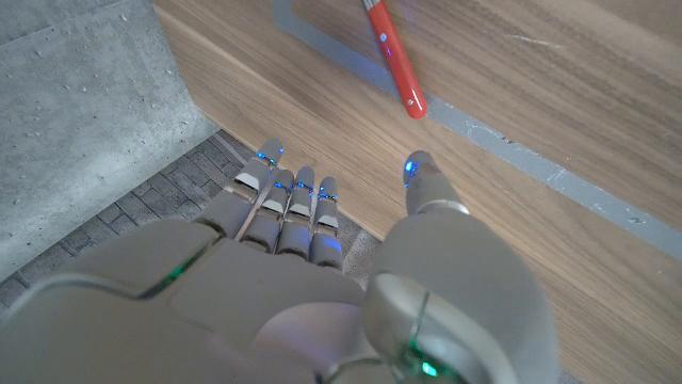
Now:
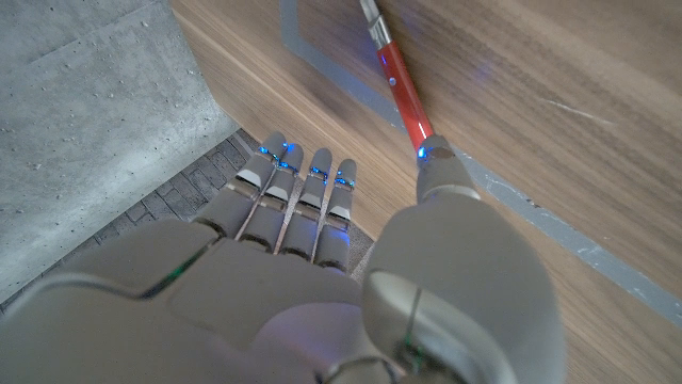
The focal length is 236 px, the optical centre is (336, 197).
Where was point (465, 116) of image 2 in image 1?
[446, 65]
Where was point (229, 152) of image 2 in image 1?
[210, 151]
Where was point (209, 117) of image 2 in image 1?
[186, 121]
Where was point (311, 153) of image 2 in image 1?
[298, 139]
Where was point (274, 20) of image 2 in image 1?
[266, 0]
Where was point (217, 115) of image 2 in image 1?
[195, 119]
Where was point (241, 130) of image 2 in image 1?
[221, 131]
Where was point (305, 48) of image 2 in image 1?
[296, 24]
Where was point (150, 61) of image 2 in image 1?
[128, 56]
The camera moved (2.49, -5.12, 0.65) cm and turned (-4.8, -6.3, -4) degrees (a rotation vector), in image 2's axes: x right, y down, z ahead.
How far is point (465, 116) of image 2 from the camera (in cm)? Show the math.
In image 1: (446, 65)
Lens distortion: small, but non-square pixels can throw off triangulation
Estimated depth ~ 15.4 cm
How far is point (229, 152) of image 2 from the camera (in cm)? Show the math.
In image 1: (210, 151)
Lens distortion: small
With the camera's turn undone = (210, 151) rotated by (4.8, 6.3, 4) degrees = (243, 125)
Parallax in y = 125 - 152 = -27 px
Pixels from centre = 125 - 197 = -72 px
Depth = (focal length * move down - pixels from centre * move ahead) / parallax = (236 * (-5.12) - (-72) * 0.65) / (-27) = (-1208.32 - (-46.8)) / (-27) = -1161.52 / (-27) = 43.0 cm
